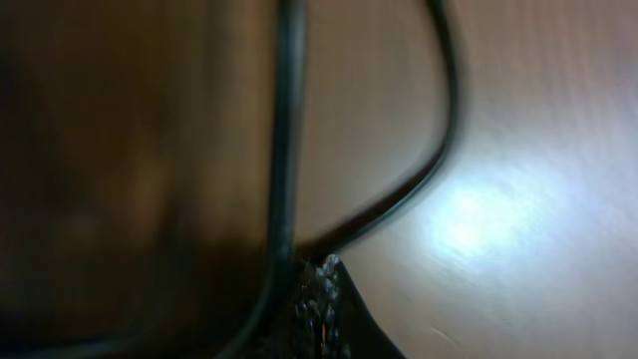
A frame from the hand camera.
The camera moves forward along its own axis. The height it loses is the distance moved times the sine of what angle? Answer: About 86 degrees.
